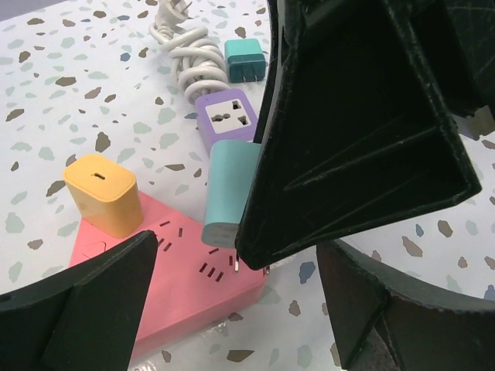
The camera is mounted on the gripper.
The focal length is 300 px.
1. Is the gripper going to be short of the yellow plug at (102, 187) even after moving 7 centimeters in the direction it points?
no
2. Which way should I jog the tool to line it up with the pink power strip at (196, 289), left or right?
left
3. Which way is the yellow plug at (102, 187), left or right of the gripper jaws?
left
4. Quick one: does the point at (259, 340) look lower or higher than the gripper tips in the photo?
lower
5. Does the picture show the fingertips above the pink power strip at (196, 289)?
yes
